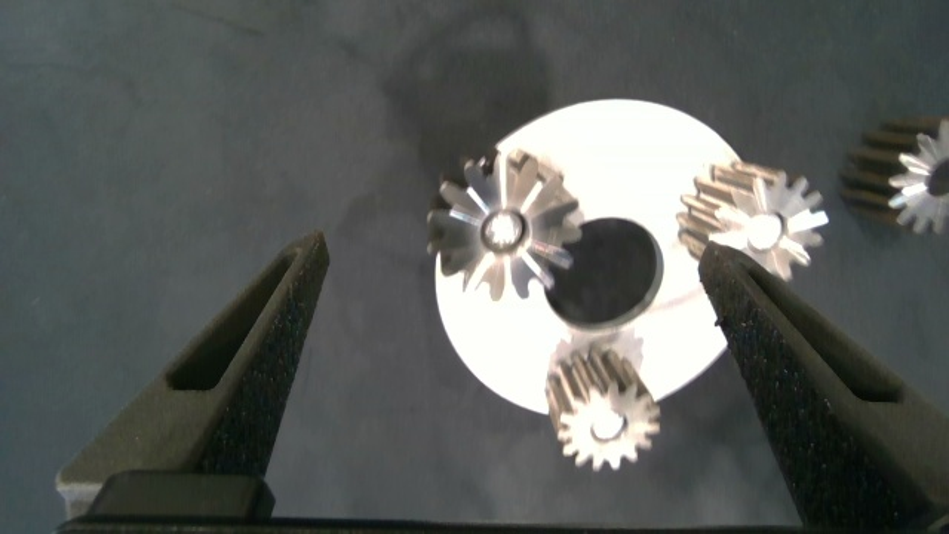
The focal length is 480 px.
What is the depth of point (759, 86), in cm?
18.3
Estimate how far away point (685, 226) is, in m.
0.186
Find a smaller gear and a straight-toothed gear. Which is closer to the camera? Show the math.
Smaller gear: at (604, 410), depth ≈ 18.8 cm
Straight-toothed gear: at (498, 235), depth ≈ 15.6 cm
Compare the depths: 15.6 < 18.8
Answer: straight-toothed gear
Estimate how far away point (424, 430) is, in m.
0.226
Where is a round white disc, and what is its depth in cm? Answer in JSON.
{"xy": [627, 147], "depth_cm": 17.9}
